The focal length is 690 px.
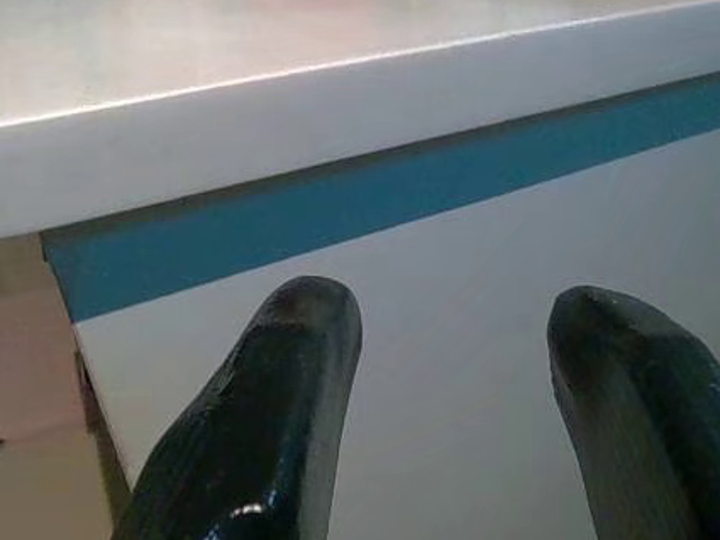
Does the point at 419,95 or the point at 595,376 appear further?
the point at 419,95

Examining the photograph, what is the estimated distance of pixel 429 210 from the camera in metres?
0.297

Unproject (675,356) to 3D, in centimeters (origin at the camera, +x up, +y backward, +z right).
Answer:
(-0.9, -7.3, 3.4)

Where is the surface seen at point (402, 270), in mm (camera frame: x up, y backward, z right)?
(0, -307, 19)

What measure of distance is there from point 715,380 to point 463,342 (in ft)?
0.922

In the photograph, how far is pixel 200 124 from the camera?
0.223m

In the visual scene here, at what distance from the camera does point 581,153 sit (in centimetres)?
32.2

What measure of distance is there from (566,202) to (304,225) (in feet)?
0.454

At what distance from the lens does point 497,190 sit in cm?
30.9

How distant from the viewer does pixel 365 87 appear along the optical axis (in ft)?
0.795

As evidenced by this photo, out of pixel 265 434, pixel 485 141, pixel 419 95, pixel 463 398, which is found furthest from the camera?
pixel 463 398

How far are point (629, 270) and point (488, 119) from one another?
16.1cm

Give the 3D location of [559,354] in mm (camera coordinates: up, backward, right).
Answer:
(-12, -100, 29)

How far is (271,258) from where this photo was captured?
27.4 centimetres

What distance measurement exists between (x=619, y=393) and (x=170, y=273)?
209 mm

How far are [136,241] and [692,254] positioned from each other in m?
0.319

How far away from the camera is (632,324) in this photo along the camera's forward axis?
8.1 centimetres

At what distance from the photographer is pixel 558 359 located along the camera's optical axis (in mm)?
102

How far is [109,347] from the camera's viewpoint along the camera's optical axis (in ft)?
0.872

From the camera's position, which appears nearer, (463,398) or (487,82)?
(487,82)

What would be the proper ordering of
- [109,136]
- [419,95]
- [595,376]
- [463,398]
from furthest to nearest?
[463,398]
[419,95]
[109,136]
[595,376]
